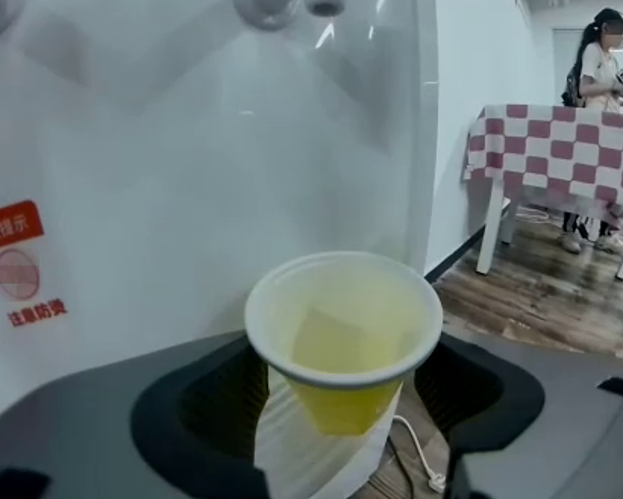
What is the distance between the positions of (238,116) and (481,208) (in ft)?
4.03

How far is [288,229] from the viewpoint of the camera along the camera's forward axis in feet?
0.34

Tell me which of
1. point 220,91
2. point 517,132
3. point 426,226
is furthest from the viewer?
point 517,132

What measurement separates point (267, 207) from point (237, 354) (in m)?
0.06

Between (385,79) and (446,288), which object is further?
(446,288)

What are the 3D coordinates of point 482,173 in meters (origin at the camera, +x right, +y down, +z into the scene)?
(0.655, -0.280, 0.703)

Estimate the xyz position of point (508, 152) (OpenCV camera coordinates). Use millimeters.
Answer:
(698, -332, 593)

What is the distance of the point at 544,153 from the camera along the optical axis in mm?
489

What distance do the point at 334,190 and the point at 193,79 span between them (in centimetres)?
7.6

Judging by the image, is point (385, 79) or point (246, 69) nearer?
point (246, 69)

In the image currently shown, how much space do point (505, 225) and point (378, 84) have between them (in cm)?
142.5

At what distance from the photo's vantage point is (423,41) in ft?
0.26

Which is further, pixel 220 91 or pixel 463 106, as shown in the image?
pixel 463 106

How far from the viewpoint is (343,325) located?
3.92 inches

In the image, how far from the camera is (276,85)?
0.253ft

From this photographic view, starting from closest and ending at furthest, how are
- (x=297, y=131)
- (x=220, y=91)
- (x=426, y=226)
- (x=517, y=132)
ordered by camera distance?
(x=220, y=91) < (x=297, y=131) < (x=426, y=226) < (x=517, y=132)

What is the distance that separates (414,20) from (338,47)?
0.159 feet

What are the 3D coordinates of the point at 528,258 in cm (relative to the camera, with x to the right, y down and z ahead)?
(109.9, 8.1, 88.1)

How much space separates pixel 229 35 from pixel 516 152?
0.94 metres

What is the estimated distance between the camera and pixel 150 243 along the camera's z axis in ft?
0.24

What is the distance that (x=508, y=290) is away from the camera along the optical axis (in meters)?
0.72

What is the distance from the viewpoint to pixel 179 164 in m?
0.07

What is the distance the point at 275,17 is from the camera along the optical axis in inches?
2.49
